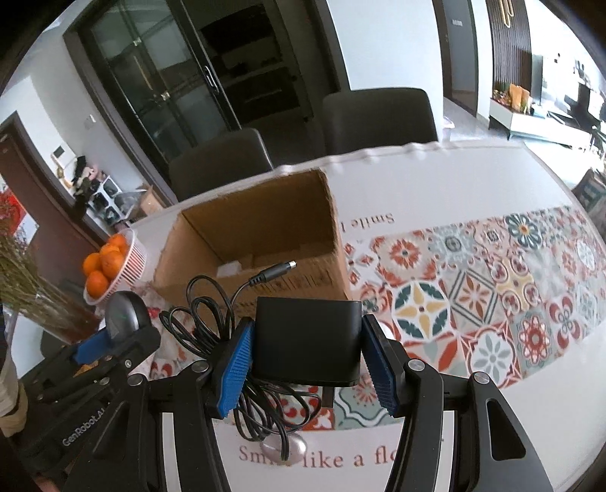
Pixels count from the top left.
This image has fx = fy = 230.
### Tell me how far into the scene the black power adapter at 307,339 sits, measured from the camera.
Approximately 10.6 cm.

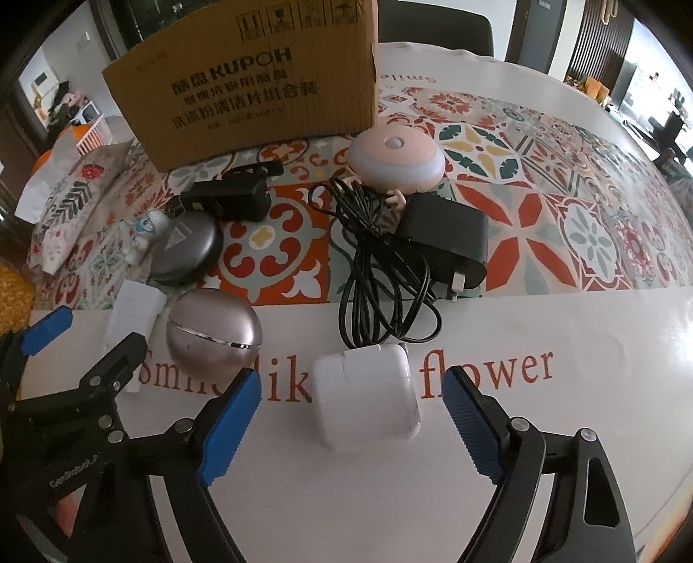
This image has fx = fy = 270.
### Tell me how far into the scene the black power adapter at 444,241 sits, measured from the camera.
Approximately 13.1 cm.

